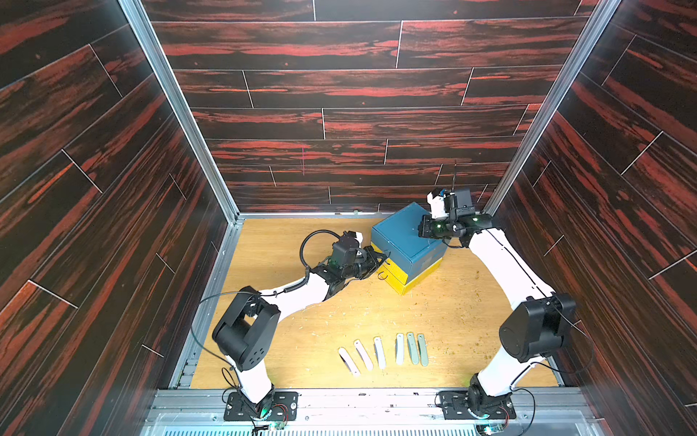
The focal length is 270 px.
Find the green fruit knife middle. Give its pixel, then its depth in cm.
(411, 344), 85.9 cm
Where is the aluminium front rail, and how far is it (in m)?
(564, 410), 0.748 m
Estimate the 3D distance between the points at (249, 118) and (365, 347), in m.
0.85
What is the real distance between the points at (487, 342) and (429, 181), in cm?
63.9
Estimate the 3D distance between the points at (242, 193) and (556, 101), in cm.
119.1
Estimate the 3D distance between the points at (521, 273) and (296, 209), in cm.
97.3
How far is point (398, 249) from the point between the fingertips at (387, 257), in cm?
5.0
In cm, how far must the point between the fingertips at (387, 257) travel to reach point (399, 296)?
19.7
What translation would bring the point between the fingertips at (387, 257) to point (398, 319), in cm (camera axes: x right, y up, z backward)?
4.9, -21.7, -6.9
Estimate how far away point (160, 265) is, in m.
0.80
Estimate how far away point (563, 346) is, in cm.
48.8
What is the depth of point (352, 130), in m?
0.93
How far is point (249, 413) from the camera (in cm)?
68.7
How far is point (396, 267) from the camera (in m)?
0.88
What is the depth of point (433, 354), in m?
0.85
